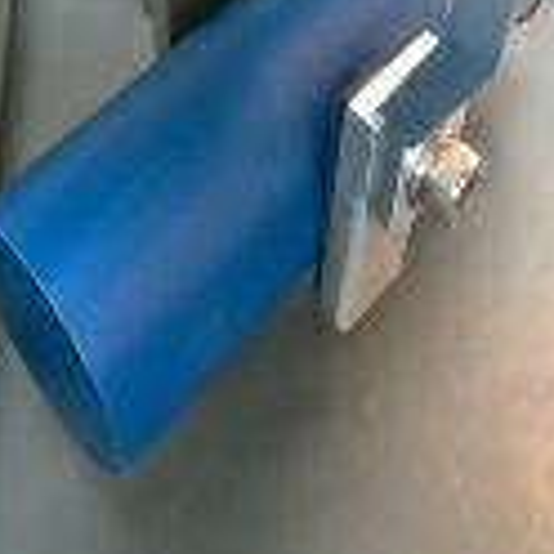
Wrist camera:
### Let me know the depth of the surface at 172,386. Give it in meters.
0.123 meters

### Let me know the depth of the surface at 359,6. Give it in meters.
0.151 meters

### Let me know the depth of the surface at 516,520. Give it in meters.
0.140 meters

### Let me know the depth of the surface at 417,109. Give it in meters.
0.125 meters

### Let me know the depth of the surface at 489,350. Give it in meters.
0.161 meters

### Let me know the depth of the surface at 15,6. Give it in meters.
0.225 meters

